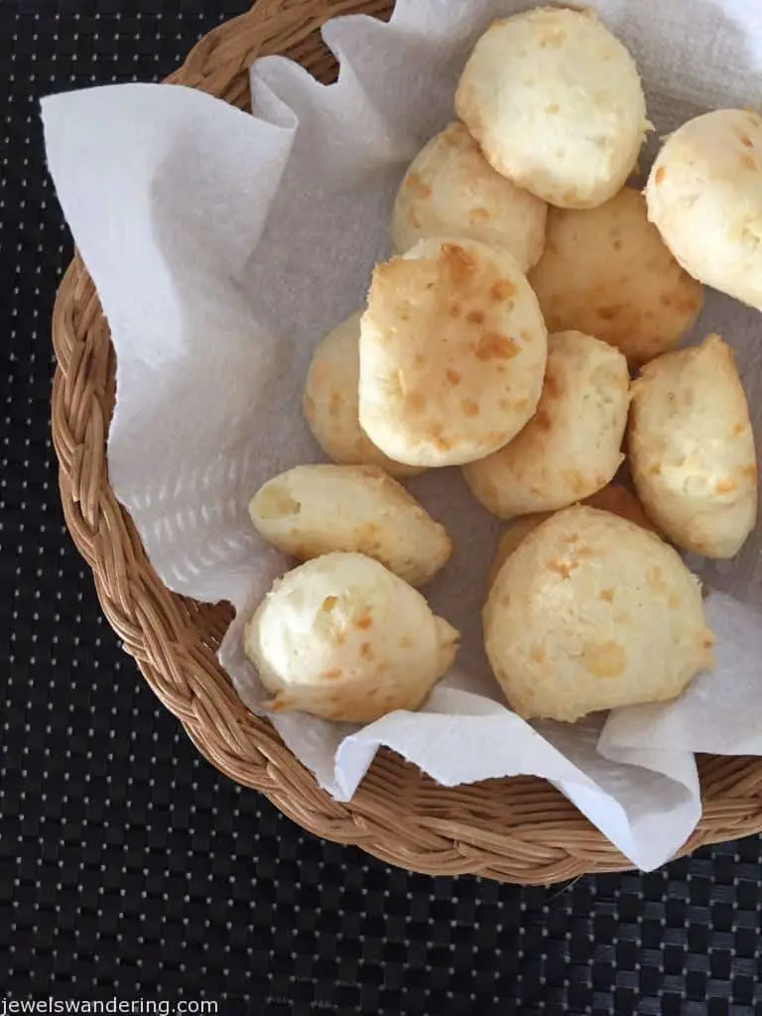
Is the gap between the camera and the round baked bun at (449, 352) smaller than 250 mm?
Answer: Nope.
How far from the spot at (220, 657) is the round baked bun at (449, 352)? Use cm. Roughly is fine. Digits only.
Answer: 9
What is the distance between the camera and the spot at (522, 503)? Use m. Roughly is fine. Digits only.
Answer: 0.39
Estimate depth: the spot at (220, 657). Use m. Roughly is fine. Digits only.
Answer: 0.37
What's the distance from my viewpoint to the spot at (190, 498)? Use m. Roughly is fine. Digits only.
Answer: 0.39
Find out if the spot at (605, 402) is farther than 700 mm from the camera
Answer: Nope.
